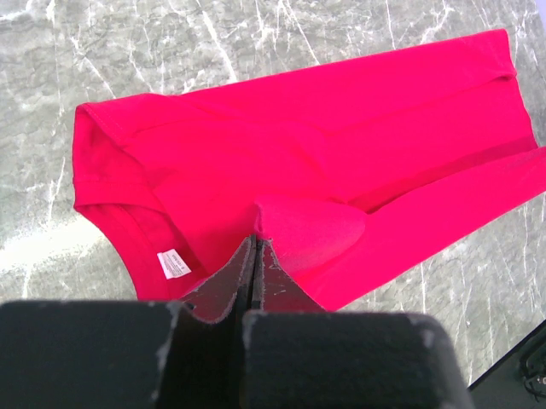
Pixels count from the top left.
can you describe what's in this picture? a dark gripper is reaching down to a bright pinkish-red piece of fabric with a white tag, lying on a grey marble-patterned surface.
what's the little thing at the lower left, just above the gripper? a white fabric tag
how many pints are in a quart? two pints
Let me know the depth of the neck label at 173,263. I'd estimate 28.4 centimetres.
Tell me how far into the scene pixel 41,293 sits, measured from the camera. 26.8 centimetres, roughly.
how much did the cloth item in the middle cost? i can't tell what it cost from the photo.
